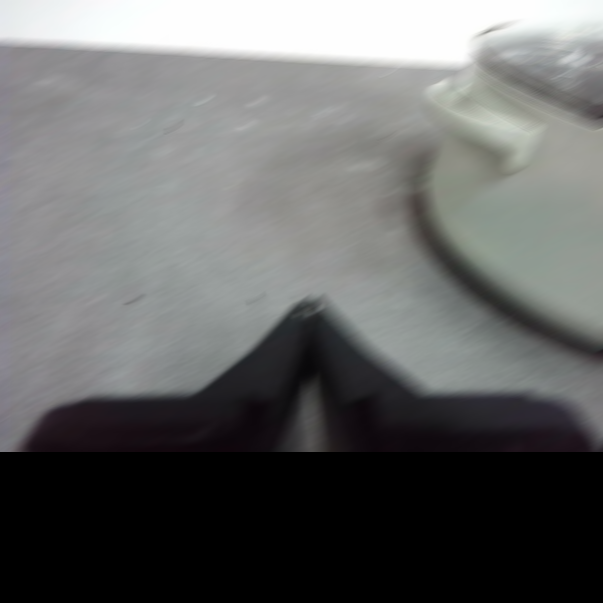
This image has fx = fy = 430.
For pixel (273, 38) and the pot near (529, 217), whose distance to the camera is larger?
pixel (273, 38)
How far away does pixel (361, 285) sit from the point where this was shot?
around 28.7 cm
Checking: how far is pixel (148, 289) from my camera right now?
around 26.6 cm
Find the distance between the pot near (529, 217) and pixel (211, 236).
around 20.7 cm
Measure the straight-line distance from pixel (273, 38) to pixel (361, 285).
around 52.5 cm
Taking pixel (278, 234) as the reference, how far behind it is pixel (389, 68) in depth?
around 37.6 cm
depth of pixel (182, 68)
around 60.3 cm
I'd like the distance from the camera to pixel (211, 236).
around 31.3 cm
